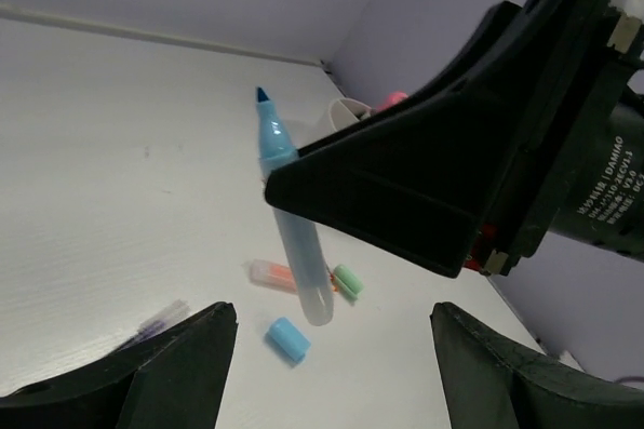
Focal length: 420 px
Prompt: which way to nudge the arm for the blue marker at (x=277, y=149), left or right
Response: left

Prompt: From the wrist camera view, is the blue cap at (x=284, y=333) on the gripper's left side?
Response: yes

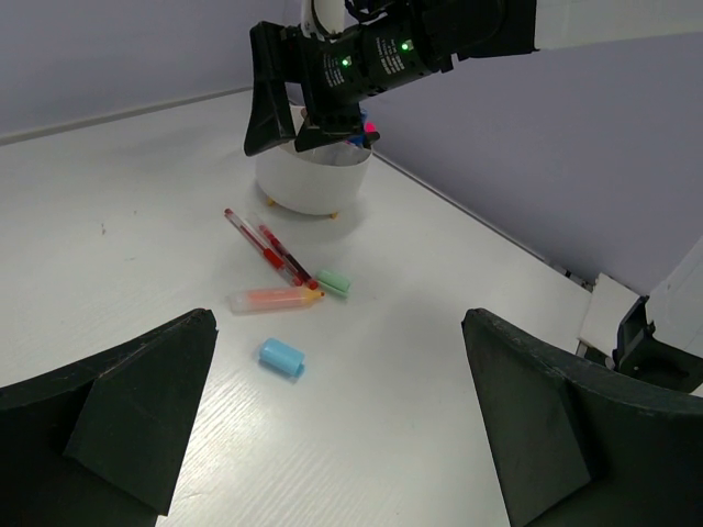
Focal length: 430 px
Prompt: which way to nudge the arm for the blue eraser at (x=277, y=354), left or right
Response: left

